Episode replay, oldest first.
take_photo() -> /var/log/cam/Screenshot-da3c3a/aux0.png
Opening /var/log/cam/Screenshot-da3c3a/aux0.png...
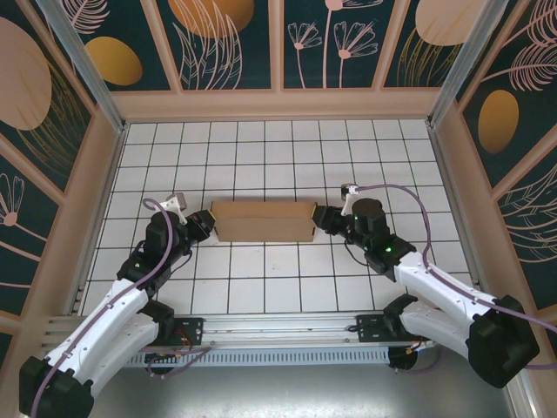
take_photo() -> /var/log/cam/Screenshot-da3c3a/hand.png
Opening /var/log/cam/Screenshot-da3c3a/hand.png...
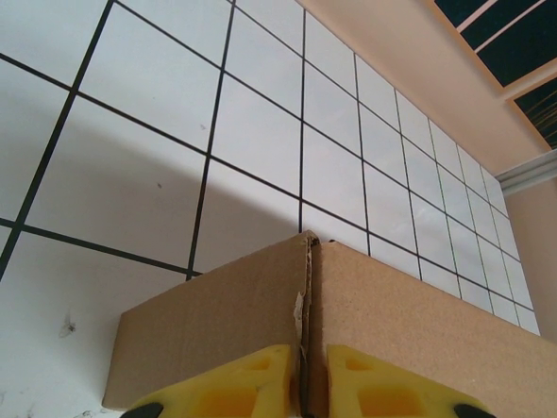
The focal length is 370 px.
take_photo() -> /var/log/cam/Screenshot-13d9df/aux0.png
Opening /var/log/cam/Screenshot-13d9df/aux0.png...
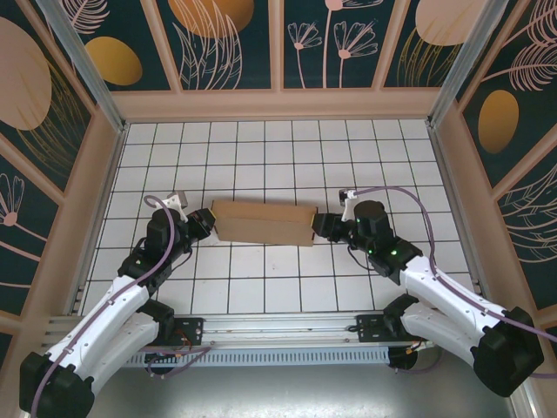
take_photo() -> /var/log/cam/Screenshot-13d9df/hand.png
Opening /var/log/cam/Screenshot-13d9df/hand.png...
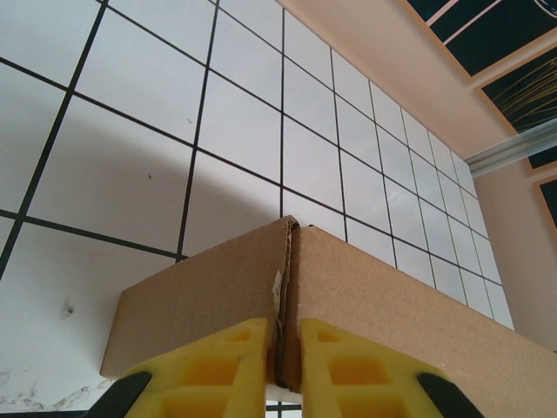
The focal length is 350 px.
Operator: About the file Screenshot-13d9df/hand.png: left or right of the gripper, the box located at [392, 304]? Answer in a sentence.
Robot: The box located at [392, 304] lies to the gripper's right.
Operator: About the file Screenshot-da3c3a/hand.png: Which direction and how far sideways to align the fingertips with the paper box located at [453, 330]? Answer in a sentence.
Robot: The left/right displacement of the paper box located at [453, 330] relative to the tool tip is 5.8 centimeters right.
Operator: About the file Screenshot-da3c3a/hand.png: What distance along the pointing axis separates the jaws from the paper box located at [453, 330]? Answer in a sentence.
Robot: Only counting the approach direction, the paper box located at [453, 330] is forward of the fingertip plane by 4.4 centimeters.
